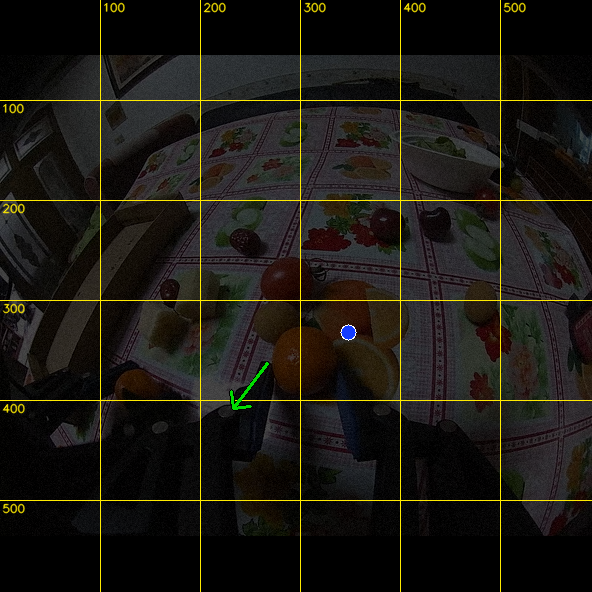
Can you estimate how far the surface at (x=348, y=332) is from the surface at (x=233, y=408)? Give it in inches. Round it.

I'd say 3 in.

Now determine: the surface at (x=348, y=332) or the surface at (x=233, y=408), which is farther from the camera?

the surface at (x=348, y=332)

